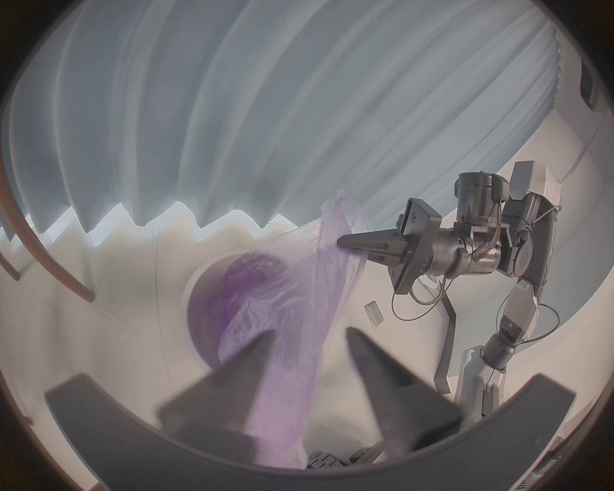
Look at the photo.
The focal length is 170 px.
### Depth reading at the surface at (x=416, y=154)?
Approximately 51.1cm.

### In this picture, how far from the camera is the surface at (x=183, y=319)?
Depth: 16.6cm.

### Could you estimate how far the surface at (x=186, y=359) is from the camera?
Close to 26.4cm.

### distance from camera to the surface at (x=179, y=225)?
43.0cm or so.

